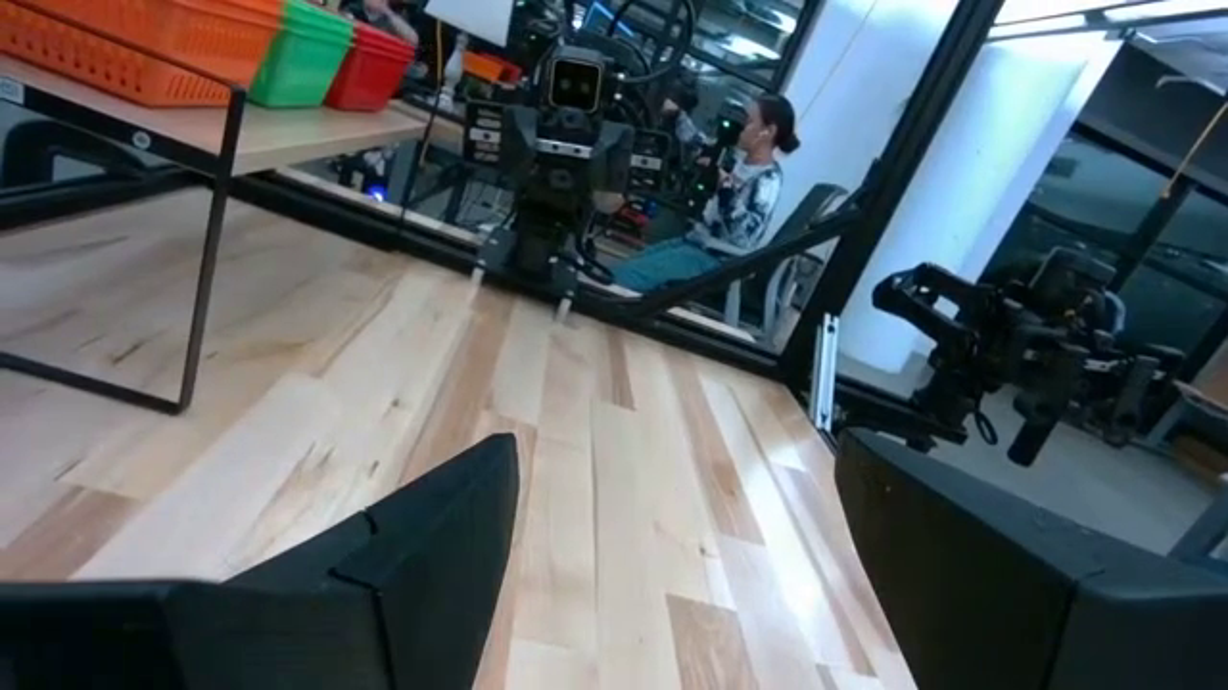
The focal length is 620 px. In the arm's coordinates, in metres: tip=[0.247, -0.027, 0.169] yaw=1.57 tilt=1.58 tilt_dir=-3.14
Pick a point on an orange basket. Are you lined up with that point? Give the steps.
Orange basket: at (215, 35)
Where the gripper would land if lowered vertically: below the picture
Gap right in the picture ~ -0.254 m
Gap up in the picture ~ 0.274 m
Picture right, in the arm's axes = (cos(yaw), sin(yaw)) = (cos(1.57), sin(1.57)) = (0.001, 1.000)
Picture up, in the arm's axes = (-sin(yaw), cos(yaw)) = (-1.000, 0.001)
Move = gap right * picture right + gap up * picture up = -0.254 * (0.001, 1.000) + 0.274 * (-1.000, 0.001) = (-0.274, -0.254) m
Target = tip + move = (0.247, -0.027) + (-0.274, -0.254) = (-0.027, -0.281) m
Distance to move = sqrt((-0.274)**2 + (-0.254)**2) = 0.374 m
Lined up (within 0.02 m)? 0.374 >= 0.02, so no
